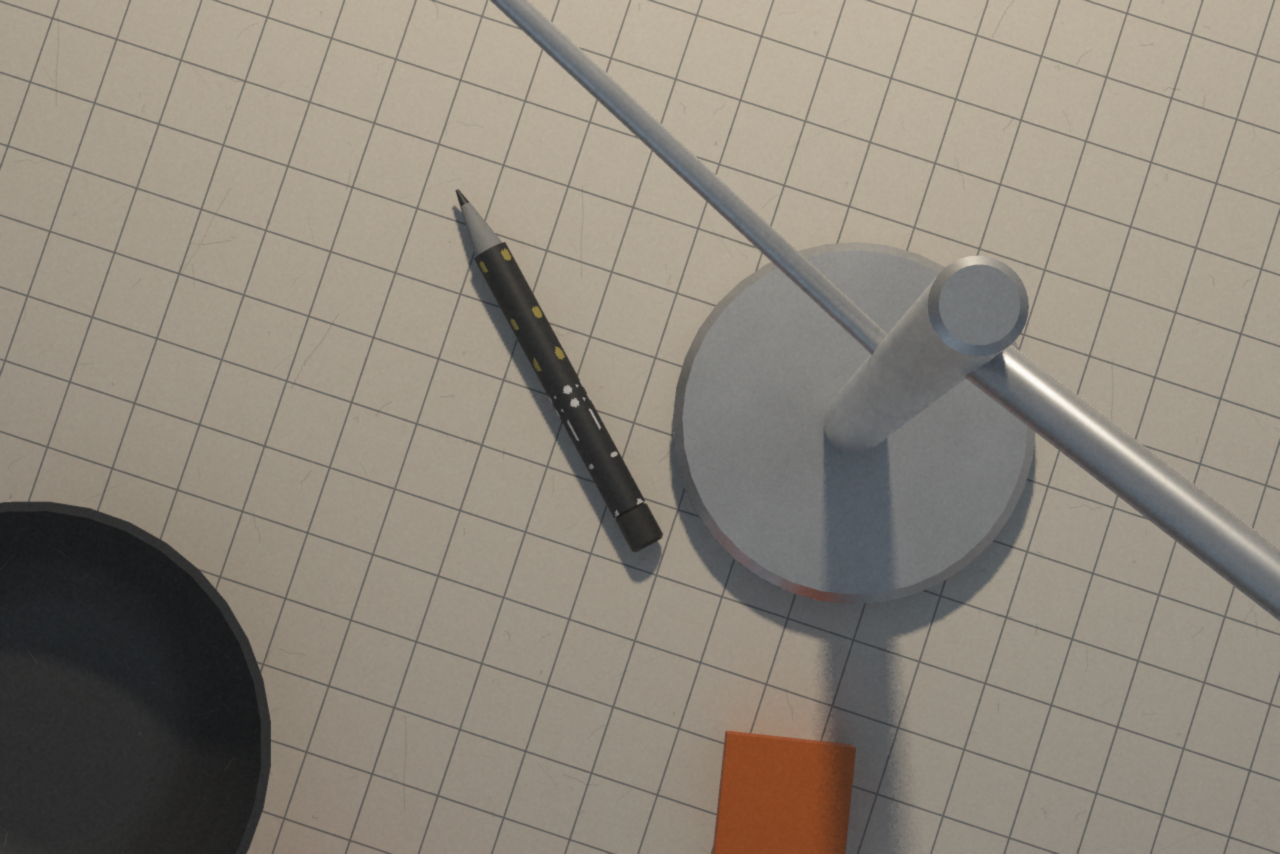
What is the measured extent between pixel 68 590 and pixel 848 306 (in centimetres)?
30.3

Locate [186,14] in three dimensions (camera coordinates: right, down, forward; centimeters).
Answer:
(-14.7, -13.4, 85.7)

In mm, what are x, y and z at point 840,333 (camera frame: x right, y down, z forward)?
(63, -30, 835)

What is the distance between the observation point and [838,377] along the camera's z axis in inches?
32.83

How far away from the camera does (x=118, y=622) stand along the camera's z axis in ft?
2.74

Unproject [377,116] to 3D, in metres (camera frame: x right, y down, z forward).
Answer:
(-0.085, -0.100, 0.854)

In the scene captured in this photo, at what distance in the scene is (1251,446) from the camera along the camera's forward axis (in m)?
0.85

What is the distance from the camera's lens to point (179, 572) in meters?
0.81

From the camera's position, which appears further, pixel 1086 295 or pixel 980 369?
pixel 1086 295

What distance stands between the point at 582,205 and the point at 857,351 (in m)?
0.10

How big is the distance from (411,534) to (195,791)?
10.5 centimetres

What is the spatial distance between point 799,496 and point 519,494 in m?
0.09

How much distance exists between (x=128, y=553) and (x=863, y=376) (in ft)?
0.85

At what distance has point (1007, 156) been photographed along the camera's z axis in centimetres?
85.3

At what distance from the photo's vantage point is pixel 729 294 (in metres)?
0.84

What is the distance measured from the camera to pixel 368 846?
838mm

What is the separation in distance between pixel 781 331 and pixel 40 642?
25.5cm

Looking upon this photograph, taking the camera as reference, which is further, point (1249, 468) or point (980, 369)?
point (1249, 468)

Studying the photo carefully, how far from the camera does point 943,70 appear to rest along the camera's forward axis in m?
0.85

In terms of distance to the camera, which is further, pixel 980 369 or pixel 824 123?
pixel 824 123

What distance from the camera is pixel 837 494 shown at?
2.727 ft
